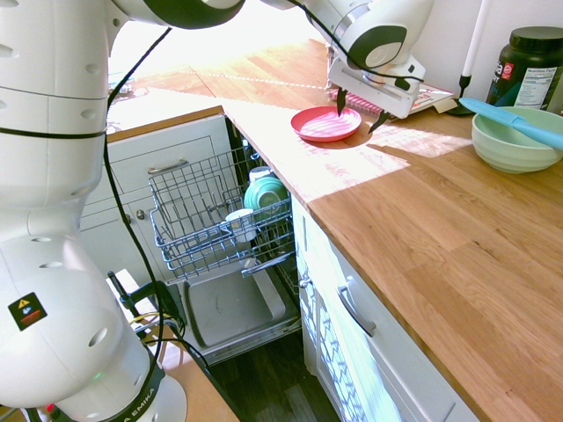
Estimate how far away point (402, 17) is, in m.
0.56
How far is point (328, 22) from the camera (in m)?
0.58
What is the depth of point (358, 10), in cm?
55.1
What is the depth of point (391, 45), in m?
0.57
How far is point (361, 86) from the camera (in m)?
0.75
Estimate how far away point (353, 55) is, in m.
0.57
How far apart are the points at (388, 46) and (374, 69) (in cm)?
10.1
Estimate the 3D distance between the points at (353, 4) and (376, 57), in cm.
9.1
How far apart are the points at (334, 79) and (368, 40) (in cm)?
22.6
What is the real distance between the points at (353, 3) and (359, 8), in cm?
1.6
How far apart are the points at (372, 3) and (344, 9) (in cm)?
4.4
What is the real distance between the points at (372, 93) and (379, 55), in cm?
16.8
